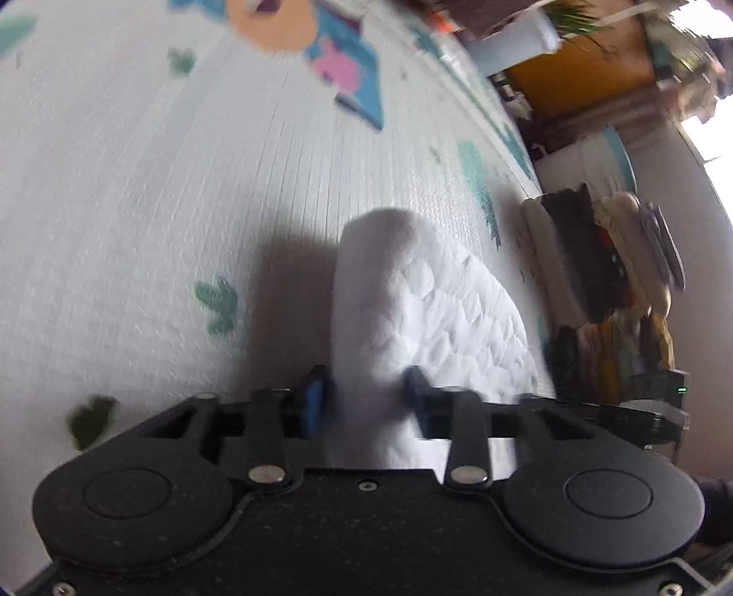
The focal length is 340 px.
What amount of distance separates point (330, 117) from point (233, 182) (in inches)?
4.67

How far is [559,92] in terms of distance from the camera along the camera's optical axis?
1.374 metres

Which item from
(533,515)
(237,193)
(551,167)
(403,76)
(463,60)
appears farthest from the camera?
(551,167)

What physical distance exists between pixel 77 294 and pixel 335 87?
25.3 centimetres

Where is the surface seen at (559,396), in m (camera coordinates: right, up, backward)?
(0.340, -0.178, -0.519)

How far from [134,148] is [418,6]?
1039mm

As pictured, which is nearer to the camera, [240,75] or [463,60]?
[240,75]

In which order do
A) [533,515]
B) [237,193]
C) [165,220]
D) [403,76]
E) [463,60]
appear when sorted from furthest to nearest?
[463,60] > [403,76] > [237,193] > [165,220] > [533,515]

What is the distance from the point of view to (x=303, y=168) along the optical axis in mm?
196

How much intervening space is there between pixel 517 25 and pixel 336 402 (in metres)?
1.363

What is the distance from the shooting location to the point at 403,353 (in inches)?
5.43

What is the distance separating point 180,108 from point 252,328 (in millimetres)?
121

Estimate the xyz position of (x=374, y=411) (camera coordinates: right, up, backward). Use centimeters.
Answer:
(0.2, -4.5, -12.7)

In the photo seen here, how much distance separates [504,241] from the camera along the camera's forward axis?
1.573 ft

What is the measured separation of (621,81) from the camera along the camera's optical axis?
1162 millimetres

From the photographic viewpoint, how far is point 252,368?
0.138 metres

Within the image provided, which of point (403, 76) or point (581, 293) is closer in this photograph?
point (403, 76)

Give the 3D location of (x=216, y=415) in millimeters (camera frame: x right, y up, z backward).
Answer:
(-42, -33, -84)

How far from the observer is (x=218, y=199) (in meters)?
0.147

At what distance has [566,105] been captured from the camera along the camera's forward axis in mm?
1439

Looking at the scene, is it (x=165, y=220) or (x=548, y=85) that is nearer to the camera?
(x=165, y=220)

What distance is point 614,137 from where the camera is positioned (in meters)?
1.087

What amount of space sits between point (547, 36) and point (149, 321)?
1420 mm
